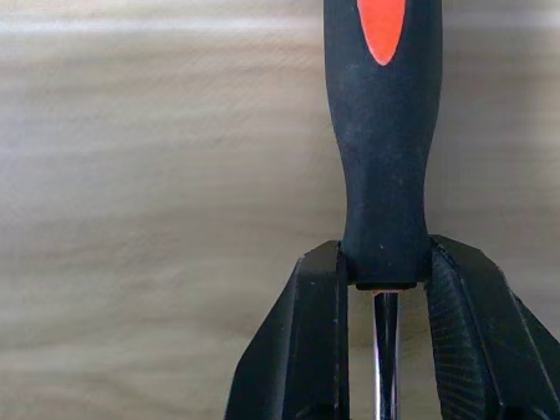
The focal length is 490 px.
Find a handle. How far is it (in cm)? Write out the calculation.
Location: (383, 29)
Endpoints: (329, 99), (438, 99)
Span in the image = 438 - 329 = 109 px
Physical span: about 2.0 cm
Distance = focal length * physical span / span in the image = 490 * 2.0 / 109 = 9.0 cm
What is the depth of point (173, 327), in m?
0.106
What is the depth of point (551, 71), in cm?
10.8
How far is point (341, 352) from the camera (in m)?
0.067
